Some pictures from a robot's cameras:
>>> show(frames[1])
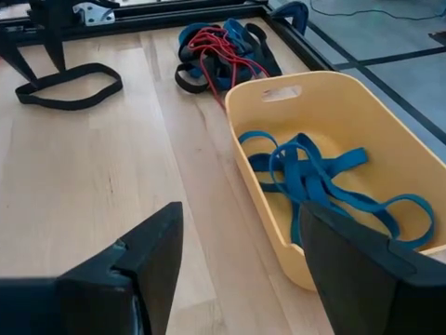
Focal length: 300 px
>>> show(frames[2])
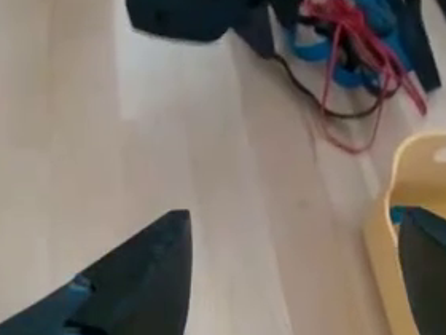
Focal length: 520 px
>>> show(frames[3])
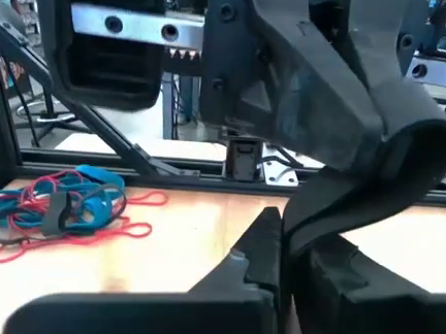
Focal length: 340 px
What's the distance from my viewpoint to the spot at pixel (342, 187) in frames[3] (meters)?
Roughly 0.079 m.
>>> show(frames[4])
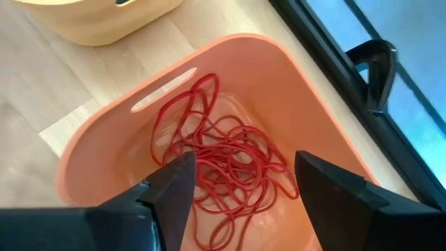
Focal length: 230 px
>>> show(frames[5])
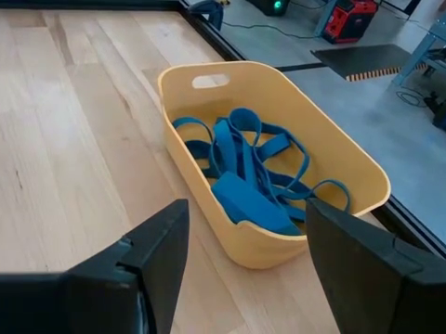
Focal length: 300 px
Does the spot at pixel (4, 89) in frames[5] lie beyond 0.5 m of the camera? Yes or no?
No.
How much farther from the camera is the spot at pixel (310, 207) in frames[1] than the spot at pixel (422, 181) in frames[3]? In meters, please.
0.029 m.
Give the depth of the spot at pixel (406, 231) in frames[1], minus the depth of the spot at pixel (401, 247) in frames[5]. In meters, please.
0.203 m.
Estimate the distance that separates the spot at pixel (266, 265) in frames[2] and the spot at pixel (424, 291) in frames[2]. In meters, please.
Roughly 0.245 m.
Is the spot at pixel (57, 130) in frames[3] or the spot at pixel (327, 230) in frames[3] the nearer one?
The spot at pixel (327, 230) in frames[3].
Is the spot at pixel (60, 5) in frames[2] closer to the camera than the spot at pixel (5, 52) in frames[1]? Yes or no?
No.
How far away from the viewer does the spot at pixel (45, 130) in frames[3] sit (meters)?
Roughly 2.482 m.
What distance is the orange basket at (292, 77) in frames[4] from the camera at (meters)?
Roughly 0.147 m.
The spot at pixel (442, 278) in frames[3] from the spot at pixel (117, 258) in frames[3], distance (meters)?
Roughly 0.375 m.
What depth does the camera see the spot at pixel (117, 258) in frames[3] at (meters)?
Roughly 0.385 m.
